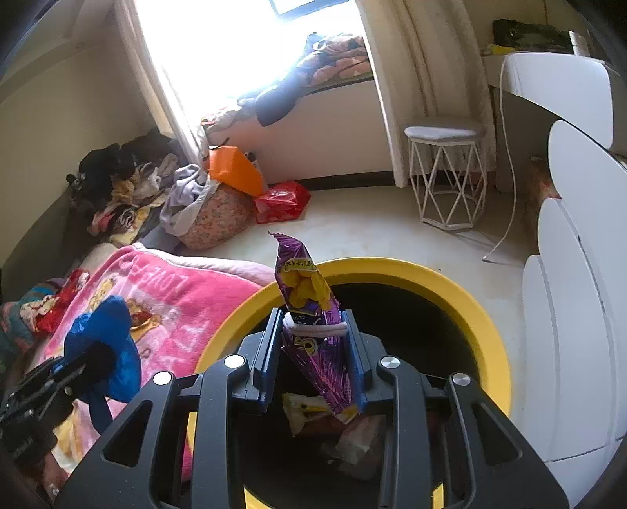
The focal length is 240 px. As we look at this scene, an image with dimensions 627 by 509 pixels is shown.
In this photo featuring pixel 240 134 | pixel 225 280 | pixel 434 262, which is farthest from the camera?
pixel 240 134

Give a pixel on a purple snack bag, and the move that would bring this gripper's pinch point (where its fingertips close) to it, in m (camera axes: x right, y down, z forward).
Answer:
(309, 309), offset (-0.002, -0.014, -0.029)

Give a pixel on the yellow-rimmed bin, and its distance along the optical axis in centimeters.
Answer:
[395,270], 22.4 centimeters

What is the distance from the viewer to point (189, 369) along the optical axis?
236mm

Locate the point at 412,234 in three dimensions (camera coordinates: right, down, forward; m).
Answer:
(0.442, -0.099, 1.007)

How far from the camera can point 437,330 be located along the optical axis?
0.199 meters

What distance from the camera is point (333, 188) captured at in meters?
1.559

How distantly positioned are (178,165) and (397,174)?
5.281 ft

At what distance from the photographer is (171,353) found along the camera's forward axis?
262 mm

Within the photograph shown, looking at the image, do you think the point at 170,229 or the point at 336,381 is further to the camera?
the point at 170,229

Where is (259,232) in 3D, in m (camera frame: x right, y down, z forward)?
(-0.329, -0.150, 1.461)

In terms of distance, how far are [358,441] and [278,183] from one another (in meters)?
1.671

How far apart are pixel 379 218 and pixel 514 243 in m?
0.677

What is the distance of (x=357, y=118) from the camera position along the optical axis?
1.139 meters

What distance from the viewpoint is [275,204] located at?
1.456 meters

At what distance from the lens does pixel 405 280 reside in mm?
216

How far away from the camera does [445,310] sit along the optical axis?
184 millimetres

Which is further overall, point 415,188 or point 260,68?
point 260,68

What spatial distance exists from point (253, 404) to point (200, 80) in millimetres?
2379
